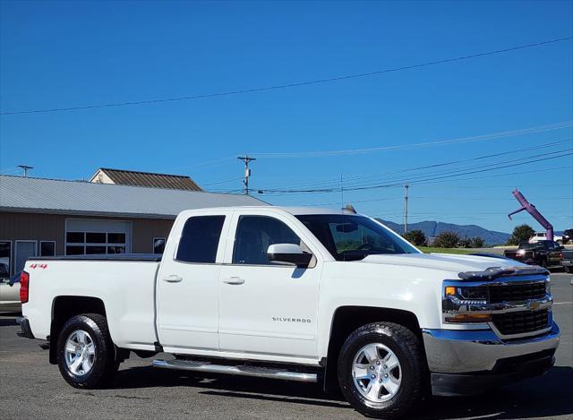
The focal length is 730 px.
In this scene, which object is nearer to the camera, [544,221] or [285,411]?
[285,411]

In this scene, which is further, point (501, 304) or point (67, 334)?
point (67, 334)

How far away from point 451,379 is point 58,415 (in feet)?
12.1

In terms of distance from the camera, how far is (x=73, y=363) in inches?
334

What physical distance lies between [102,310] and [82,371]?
72cm

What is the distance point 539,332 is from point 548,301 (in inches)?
14.8

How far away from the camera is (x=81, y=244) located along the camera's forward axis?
3559cm

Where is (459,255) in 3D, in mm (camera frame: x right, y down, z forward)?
(1763, 465, 7465)

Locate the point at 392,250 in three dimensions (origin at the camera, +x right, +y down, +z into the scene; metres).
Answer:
(1.12, 0.43, 7.74)

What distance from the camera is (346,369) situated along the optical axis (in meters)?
6.68

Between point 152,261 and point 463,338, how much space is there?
357 cm

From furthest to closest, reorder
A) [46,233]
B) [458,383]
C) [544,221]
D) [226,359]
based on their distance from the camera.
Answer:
[544,221], [46,233], [226,359], [458,383]

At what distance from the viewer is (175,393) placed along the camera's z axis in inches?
316

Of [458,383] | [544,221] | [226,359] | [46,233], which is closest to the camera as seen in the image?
[458,383]

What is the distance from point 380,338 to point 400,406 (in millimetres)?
604

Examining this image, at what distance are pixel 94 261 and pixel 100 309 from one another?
58 cm

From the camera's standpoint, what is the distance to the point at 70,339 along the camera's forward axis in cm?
856

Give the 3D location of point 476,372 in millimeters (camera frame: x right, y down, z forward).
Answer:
(1623, 1390, 6258)

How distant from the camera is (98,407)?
290 inches

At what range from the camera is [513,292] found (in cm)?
657

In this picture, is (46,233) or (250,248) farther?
(46,233)

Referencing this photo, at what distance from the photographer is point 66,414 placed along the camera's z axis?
700 cm

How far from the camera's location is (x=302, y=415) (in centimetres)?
683
